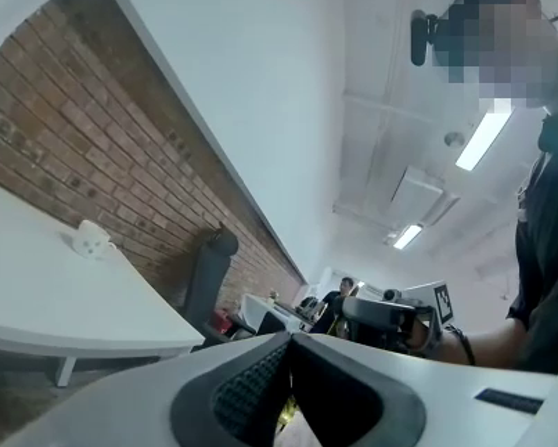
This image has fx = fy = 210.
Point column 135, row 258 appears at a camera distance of 93.8 centimetres.
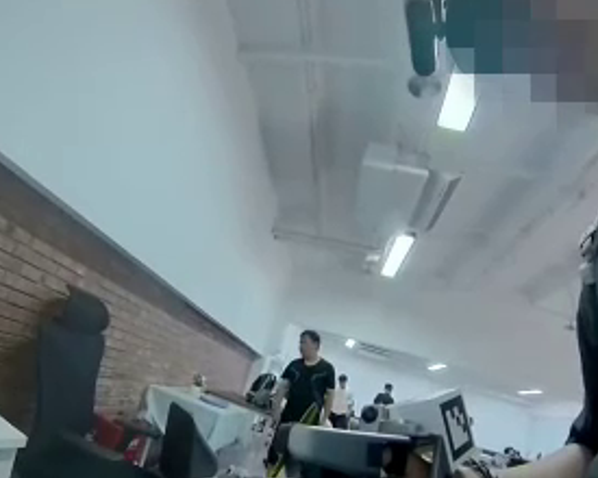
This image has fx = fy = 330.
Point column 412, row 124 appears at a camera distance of 249.4 centimetres.
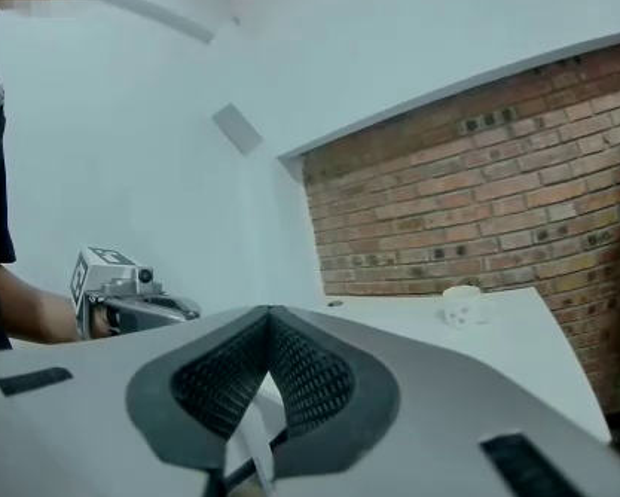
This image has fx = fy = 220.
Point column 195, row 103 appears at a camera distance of 73.9 centimetres.
